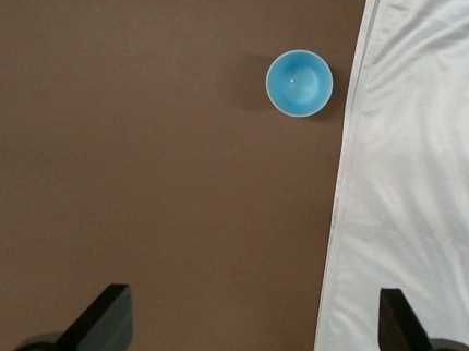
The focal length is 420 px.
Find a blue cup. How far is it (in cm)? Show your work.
Pixel: (300, 83)
Opposite edges: (265, 83), (333, 83)
Span in pixels = 333 - 265 = 68 px
Physical span: about 8.3 cm
Distance = focal length * physical span / span in pixels = 420 * 8.3 / 68 = 51.3 cm
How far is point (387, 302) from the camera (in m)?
0.139
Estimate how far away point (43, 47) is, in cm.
57.5
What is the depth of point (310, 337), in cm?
61.3
